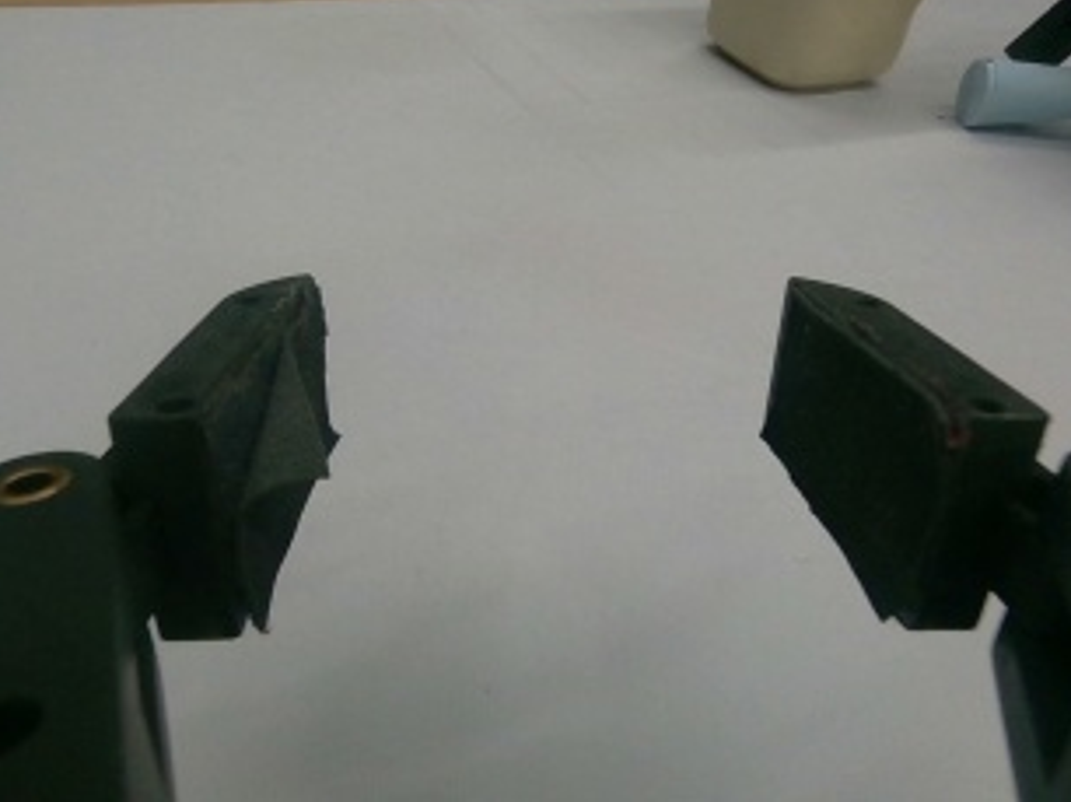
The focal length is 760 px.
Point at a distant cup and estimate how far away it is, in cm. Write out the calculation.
Pixel: (820, 22)
Endpoints: (708, 26), (908, 26)
Size in the image = 908 − 708 = 200 px
True size ≈ 9.5 cm
Distance from the camera = focal length × true size ÷ size in the image = 760 × 9.5 ÷ 200 = 36.1 cm
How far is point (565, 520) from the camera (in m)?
0.17
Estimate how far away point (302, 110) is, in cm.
31.0
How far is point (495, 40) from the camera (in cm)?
39.3
